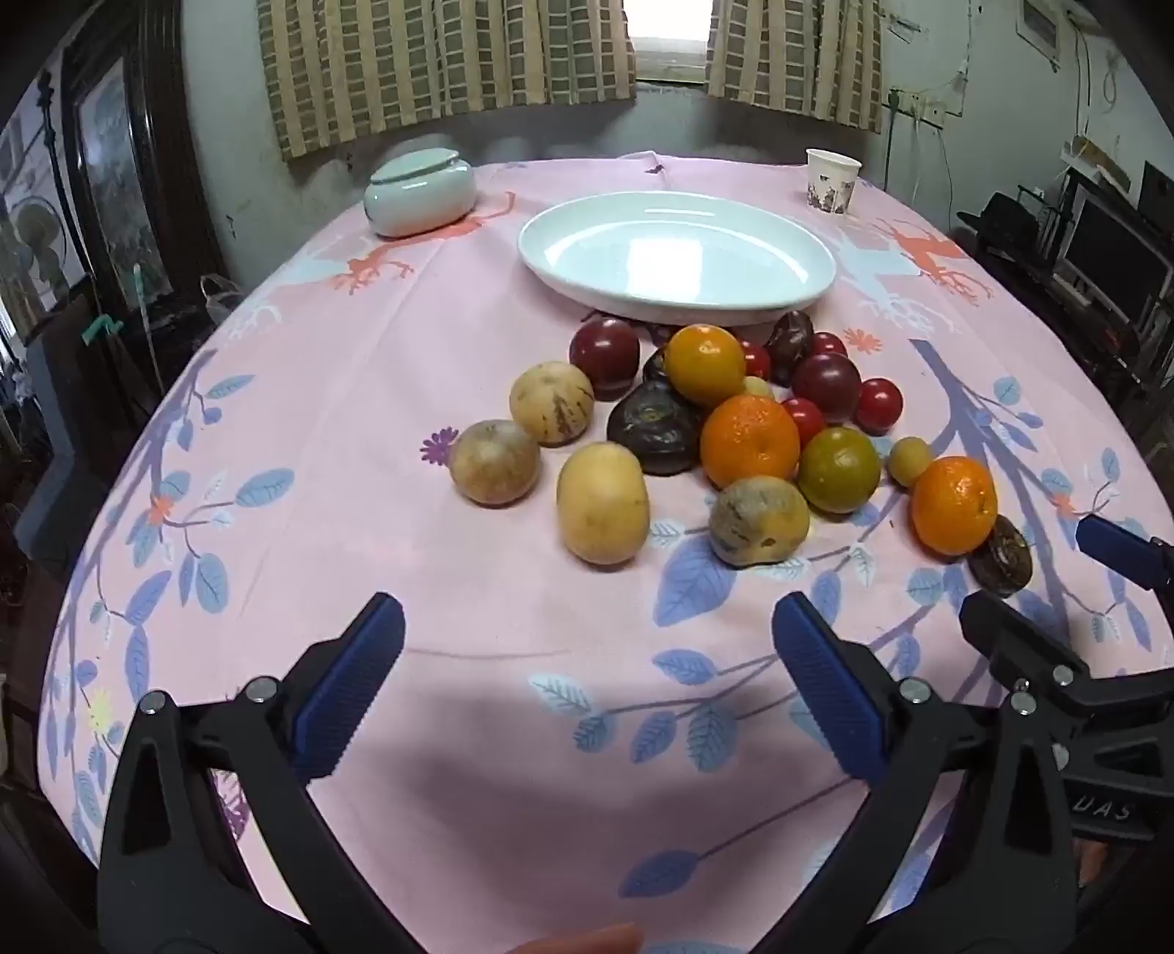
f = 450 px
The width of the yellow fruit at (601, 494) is 3.4 cm.
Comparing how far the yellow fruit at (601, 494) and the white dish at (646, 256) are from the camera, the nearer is the yellow fruit.
